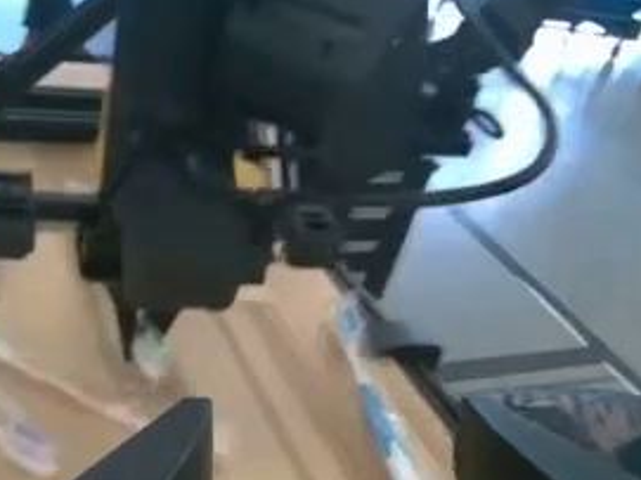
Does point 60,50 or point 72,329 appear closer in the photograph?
point 72,329

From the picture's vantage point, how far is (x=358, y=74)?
0.269m

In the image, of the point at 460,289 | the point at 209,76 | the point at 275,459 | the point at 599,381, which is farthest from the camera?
the point at 460,289

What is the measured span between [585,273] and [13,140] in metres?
2.383

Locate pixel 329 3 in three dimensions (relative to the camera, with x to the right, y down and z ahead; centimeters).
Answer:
(0.3, -8.3, 27.9)

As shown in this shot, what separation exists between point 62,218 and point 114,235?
3.3 centimetres

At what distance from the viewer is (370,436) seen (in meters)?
0.426

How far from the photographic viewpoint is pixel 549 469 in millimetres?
81

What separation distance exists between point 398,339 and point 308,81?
263 mm

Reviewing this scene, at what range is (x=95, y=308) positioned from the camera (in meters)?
0.459

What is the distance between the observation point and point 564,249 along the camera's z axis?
109.97 inches

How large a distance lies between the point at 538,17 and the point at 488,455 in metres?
0.749

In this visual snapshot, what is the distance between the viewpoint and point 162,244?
302 mm

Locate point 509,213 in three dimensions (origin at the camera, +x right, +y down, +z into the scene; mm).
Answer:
(706, -94, 2944)

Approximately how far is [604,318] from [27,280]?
2.257 metres

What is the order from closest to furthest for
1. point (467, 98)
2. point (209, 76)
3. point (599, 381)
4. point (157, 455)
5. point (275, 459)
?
1. point (157, 455)
2. point (209, 76)
3. point (275, 459)
4. point (467, 98)
5. point (599, 381)

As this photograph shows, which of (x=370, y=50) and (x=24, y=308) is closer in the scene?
(x=370, y=50)

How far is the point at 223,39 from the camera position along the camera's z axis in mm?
294

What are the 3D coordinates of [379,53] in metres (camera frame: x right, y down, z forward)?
(0.020, -0.064, 0.270)

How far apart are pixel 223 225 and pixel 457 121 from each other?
55.5cm

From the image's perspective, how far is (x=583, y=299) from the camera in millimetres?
2511

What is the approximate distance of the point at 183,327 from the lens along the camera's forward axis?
1.529 ft

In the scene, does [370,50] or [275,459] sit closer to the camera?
[370,50]
